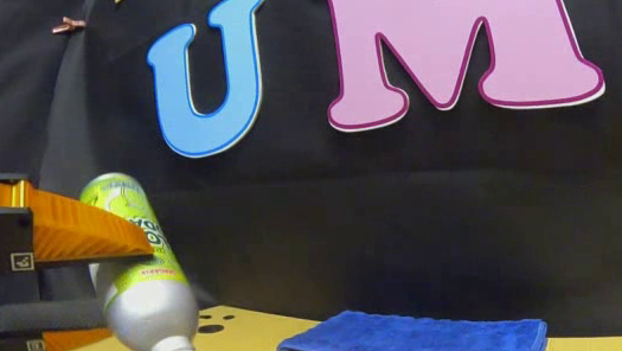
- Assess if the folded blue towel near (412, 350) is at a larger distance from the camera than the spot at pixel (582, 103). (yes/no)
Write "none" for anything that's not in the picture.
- yes
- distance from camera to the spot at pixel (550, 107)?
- I'd estimate 36.7 cm.
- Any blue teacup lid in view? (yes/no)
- no
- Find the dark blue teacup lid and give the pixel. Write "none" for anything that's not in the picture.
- none
